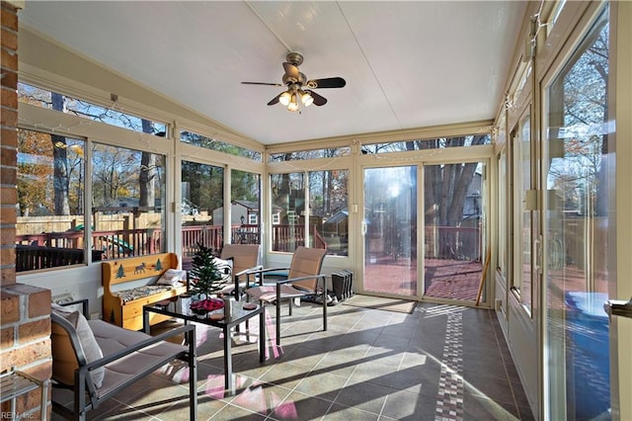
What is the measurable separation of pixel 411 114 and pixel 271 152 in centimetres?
280

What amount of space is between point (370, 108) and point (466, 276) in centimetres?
284

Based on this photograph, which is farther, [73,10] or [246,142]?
[246,142]

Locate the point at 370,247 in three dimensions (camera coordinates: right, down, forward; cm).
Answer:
(93, 63, 516)

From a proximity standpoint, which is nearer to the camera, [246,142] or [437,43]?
[437,43]

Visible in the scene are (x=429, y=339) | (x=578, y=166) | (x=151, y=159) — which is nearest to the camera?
(x=578, y=166)

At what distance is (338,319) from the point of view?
3.84 metres

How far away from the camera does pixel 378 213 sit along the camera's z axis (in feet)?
16.8

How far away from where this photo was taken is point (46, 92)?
2977mm

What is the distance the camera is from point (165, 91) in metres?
3.86

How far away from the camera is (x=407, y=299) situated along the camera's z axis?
15.6 feet

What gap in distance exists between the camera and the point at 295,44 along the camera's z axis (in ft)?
9.16

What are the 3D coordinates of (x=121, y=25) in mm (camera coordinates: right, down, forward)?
(-1726, -1647, 2711)

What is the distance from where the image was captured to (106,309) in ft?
11.0

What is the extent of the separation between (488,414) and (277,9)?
3309mm

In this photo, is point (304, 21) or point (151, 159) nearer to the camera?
point (304, 21)

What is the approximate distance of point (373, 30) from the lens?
2529 millimetres

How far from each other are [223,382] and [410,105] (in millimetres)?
3661

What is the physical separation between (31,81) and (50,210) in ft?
3.97

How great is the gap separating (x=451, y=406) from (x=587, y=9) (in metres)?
2.35

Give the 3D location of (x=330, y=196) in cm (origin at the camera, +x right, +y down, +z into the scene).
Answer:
(26, -26, 546)

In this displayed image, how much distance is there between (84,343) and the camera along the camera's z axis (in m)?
1.57

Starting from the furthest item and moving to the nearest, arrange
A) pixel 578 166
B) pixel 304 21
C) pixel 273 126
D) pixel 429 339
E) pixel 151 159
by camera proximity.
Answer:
pixel 273 126 → pixel 151 159 → pixel 429 339 → pixel 304 21 → pixel 578 166
